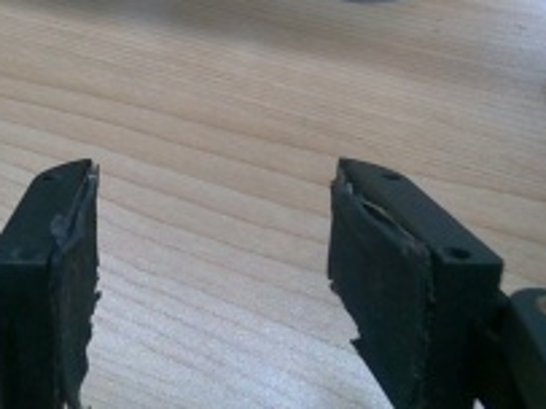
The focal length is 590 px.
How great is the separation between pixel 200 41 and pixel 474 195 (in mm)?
113

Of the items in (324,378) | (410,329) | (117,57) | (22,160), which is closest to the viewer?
(410,329)

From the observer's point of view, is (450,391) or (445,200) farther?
(445,200)

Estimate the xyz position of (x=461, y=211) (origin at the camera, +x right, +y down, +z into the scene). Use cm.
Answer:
(5.0, 0.2, 17.1)

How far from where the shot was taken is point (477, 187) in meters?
0.17

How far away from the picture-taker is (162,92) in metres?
0.21

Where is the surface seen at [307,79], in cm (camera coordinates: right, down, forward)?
(1.1, -4.3, 20.5)

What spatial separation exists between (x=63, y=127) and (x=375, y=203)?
0.14m

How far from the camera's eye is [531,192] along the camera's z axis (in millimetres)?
173

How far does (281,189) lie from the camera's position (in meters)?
0.18

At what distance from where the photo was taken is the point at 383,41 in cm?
21.3

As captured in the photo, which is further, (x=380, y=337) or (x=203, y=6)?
(x=203, y=6)

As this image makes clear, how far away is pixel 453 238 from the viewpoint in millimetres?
80

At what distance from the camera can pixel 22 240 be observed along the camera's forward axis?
0.07m

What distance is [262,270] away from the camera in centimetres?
16.5

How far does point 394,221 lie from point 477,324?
16mm

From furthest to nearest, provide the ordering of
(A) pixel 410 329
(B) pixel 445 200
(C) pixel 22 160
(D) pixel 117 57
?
(D) pixel 117 57
(C) pixel 22 160
(B) pixel 445 200
(A) pixel 410 329

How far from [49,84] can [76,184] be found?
0.15m

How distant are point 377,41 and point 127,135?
0.09 m

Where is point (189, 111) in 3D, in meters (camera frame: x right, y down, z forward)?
(-0.029, -0.032, 0.201)

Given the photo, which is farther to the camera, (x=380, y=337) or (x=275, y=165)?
(x=275, y=165)

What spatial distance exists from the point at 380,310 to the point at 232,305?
75mm

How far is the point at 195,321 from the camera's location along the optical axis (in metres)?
0.16
